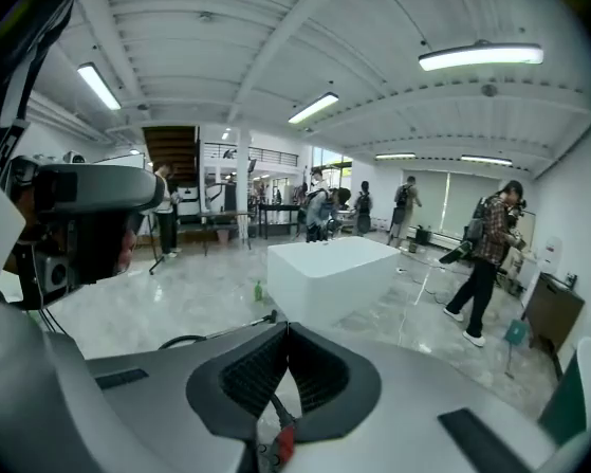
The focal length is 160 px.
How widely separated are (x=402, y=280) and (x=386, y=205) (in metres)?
3.883

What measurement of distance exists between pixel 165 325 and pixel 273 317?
100.3 cm

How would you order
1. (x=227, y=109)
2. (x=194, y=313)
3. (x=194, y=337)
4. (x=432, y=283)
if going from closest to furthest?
(x=194, y=337) → (x=194, y=313) → (x=432, y=283) → (x=227, y=109)

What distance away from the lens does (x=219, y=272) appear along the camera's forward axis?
2.115 meters

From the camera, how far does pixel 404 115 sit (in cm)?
232.7

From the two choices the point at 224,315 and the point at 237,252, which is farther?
the point at 237,252

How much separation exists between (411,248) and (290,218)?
11.227 ft

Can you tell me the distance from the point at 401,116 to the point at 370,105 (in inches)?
31.37

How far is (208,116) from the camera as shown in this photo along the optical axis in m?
2.662

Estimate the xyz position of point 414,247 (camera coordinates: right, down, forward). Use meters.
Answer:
(3.194, 0.256, 3.728)

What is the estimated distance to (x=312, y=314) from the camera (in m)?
1.178

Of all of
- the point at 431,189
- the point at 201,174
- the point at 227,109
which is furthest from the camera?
the point at 431,189

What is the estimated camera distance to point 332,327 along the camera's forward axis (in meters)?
1.324

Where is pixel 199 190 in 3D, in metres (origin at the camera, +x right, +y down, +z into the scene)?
(-2.372, -1.151, 3.511)

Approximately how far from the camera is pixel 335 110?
2.685 metres

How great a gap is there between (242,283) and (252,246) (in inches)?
58.37

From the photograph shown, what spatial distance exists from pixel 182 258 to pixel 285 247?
1991 mm

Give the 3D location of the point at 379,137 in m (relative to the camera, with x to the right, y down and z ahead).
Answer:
(2.212, -2.626, 3.603)

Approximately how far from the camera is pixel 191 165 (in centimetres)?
355.5

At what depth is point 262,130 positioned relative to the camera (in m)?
3.372

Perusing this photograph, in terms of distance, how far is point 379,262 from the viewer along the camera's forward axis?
1512 millimetres

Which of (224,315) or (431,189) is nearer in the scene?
(224,315)
